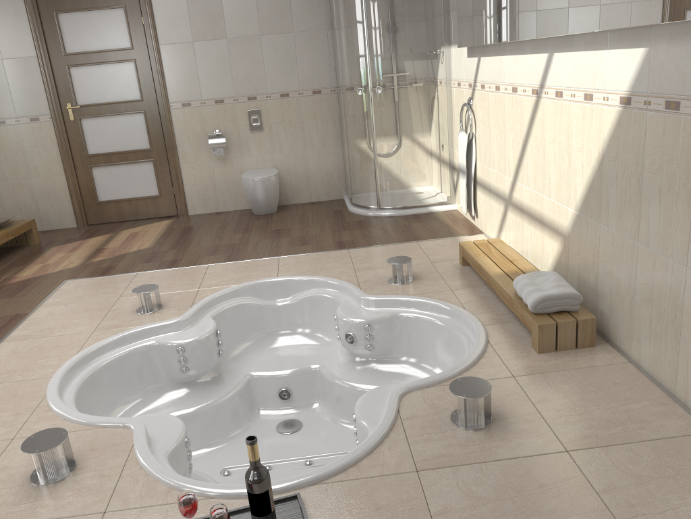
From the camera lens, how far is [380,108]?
16.0 feet

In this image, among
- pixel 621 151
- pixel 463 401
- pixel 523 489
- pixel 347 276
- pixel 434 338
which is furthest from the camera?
pixel 347 276

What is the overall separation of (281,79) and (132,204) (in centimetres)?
187

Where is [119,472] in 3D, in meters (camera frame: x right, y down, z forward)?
(-0.78, 0.74, 2.07)

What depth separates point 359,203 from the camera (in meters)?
5.30

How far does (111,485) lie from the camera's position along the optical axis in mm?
2008

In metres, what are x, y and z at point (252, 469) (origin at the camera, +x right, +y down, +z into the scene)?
(-0.26, 0.58, 1.66)

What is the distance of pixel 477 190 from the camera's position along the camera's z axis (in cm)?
445

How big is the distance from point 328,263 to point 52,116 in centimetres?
321

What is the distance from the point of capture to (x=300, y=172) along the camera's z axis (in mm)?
5814

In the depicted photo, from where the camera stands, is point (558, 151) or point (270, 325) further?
point (270, 325)

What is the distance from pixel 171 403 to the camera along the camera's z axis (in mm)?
3237

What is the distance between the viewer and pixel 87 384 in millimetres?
2907

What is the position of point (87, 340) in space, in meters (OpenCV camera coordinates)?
(-1.37, 0.43, 3.17)

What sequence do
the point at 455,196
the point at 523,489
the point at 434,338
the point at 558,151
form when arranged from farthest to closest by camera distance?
1. the point at 455,196
2. the point at 434,338
3. the point at 558,151
4. the point at 523,489

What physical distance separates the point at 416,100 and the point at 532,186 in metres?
1.80

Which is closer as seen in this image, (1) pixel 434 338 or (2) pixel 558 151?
(2) pixel 558 151

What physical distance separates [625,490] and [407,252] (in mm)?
2488

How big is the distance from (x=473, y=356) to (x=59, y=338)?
220 cm

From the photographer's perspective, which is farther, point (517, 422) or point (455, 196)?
point (455, 196)

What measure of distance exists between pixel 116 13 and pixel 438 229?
135 inches

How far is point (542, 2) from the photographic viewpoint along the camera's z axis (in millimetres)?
2771

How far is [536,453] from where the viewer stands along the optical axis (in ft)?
6.46
